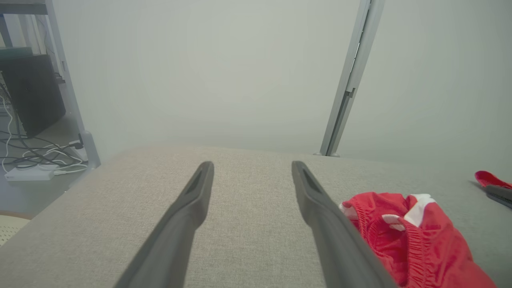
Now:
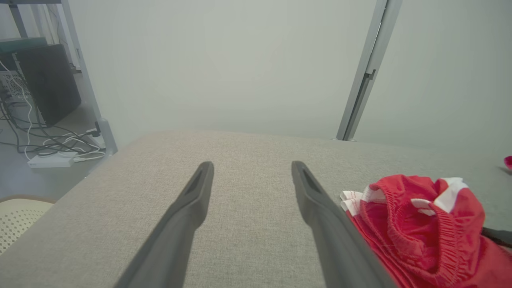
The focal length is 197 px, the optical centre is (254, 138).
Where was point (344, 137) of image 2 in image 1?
[327, 152]
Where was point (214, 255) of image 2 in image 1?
[188, 276]
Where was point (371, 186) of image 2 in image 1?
[344, 203]
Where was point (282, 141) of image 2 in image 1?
[264, 157]
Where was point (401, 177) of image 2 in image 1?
[372, 195]
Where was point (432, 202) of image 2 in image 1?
[401, 217]
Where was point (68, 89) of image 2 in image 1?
[52, 100]
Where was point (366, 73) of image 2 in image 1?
[346, 91]
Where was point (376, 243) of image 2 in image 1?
hidden
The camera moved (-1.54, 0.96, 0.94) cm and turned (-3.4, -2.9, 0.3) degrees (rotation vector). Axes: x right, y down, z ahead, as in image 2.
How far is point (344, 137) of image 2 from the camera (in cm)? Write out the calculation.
Same point in image 1: (327, 152)
Lens distortion: small
Corrected for the turn = (327, 152) rotated by (3.4, 2.9, -0.3) degrees = (338, 140)
Shift in x = 338 − 344 = -6 px, too small to triangulate
Depth by eye ≈ 65.9 cm
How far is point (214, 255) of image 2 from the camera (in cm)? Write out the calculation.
Same point in image 1: (188, 276)
Lens distortion: small
Corrected for the turn = (188, 276) rotated by (3.4, 2.9, -0.3) degrees = (202, 258)
Shift in x = 202 − 214 = -12 px
Pixels from centre = 202 − 254 = -52 px
Depth = (focal length × move right − pixels from centre × move ahead) ÷ shift = (197 × (-1.54) − (-52) × 0.94) ÷ (-12) = (-303.38 − (-48.88)) ÷ (-12) = -254.5 ÷ (-12) = 21.2 cm
